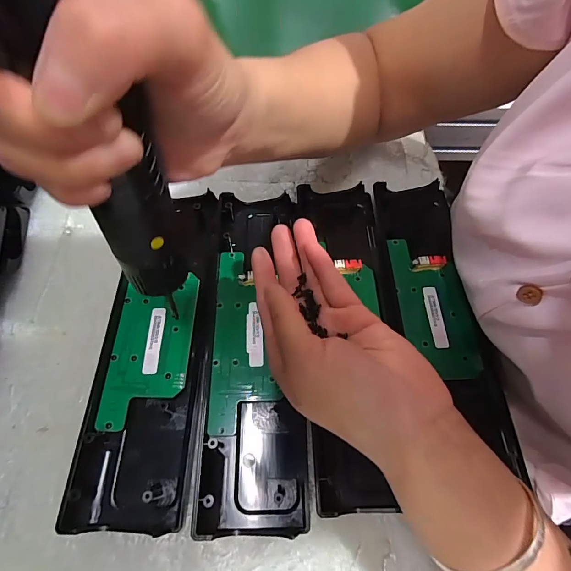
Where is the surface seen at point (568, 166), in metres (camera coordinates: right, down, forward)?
(0.132, -0.055, 0.166)

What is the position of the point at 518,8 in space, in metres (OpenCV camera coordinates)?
(0.120, -0.142, 0.183)

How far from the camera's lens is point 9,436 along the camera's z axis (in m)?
0.24

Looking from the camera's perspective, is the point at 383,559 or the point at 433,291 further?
the point at 433,291

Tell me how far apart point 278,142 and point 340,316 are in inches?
4.30

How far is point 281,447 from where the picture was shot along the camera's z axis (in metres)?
0.24

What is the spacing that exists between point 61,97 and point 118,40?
2.1 cm

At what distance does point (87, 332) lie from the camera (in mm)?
270

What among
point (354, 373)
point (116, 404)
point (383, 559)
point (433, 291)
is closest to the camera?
point (354, 373)

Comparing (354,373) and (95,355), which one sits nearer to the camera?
(354,373)

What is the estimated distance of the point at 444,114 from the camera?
0.28 metres

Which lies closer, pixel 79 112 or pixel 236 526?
pixel 79 112

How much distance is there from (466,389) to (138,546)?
0.771 ft

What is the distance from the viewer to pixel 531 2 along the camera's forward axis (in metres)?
0.18

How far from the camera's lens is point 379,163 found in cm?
35.6

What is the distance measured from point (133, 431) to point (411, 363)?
0.18m

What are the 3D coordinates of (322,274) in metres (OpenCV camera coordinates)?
(0.023, -0.007, 0.223)

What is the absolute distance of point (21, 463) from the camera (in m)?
0.23

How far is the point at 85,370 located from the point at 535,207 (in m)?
0.30

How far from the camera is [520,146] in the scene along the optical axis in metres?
0.19

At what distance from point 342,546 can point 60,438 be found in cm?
19.3

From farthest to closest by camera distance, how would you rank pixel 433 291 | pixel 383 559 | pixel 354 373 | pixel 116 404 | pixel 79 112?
pixel 433 291
pixel 116 404
pixel 383 559
pixel 354 373
pixel 79 112

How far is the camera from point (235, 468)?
232 millimetres
